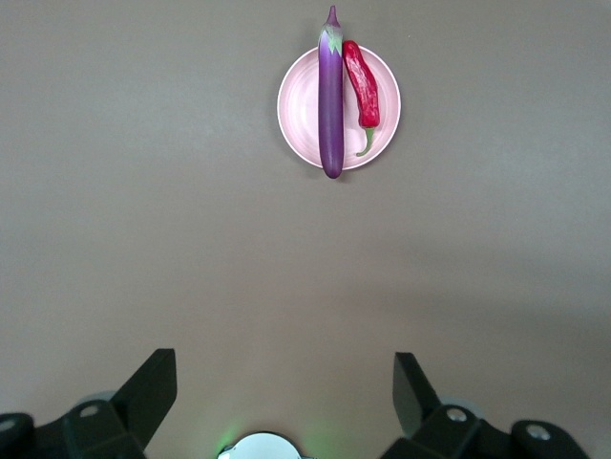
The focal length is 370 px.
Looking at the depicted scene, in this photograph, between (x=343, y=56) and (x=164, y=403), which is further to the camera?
(x=343, y=56)

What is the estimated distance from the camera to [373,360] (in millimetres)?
689

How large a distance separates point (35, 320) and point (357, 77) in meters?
0.734

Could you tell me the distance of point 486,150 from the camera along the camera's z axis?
2.033 ft

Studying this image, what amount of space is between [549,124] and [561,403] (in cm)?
50.9

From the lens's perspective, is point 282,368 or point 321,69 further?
point 282,368

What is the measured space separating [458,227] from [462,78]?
24.6 centimetres

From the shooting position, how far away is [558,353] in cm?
67.2

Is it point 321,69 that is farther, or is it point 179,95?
point 179,95

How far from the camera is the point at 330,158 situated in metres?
0.582

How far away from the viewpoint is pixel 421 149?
0.624 meters

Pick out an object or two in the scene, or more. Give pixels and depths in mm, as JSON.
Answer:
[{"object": "pink plate", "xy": [301, 105], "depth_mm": 617}]

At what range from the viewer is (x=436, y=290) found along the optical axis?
2.172 ft

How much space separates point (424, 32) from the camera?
59.5 cm

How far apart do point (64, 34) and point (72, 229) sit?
0.332m

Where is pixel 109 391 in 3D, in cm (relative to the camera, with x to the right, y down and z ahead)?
(-39.1, 31.0, 72.0)

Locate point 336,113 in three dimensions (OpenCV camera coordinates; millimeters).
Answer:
(43, -183, 562)

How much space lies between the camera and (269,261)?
0.666m
